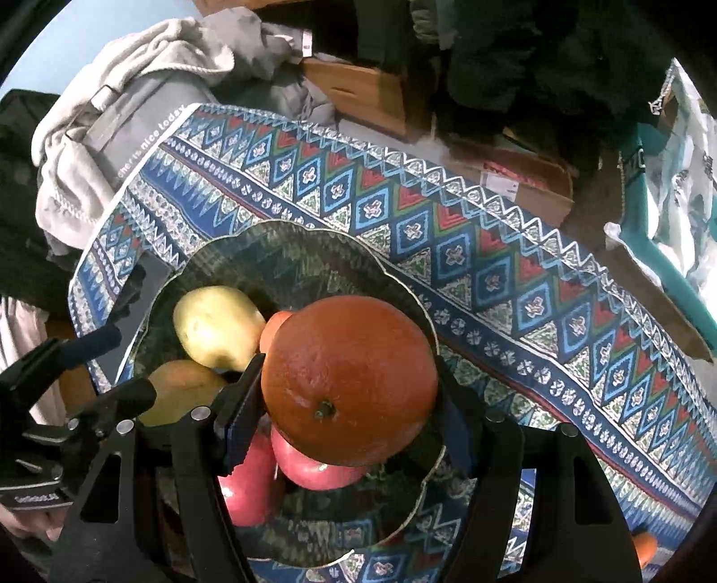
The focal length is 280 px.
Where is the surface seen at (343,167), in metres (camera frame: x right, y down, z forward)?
(-0.004, -0.105, 0.220)

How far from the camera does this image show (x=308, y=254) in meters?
0.22

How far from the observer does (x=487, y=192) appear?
0.601ft

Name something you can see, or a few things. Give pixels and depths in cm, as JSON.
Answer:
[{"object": "large orange", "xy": [350, 381], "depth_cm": 8.0}]

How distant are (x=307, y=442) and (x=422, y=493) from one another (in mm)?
79

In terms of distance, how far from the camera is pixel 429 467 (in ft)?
0.46

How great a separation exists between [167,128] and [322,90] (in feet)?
1.59

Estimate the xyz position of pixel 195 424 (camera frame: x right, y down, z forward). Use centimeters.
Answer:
(-4.5, 4.0, 6.6)

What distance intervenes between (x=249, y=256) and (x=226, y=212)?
7.6cm

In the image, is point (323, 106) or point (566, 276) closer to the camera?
point (566, 276)

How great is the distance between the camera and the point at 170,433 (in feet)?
0.20

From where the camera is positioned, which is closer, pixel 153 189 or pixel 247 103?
pixel 153 189

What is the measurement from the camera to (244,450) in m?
0.07

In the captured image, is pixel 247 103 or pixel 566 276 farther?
pixel 247 103

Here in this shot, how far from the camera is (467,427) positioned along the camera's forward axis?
69 mm

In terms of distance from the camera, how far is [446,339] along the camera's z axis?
17.6cm

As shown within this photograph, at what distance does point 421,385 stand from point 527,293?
132mm

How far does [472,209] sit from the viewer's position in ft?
0.60
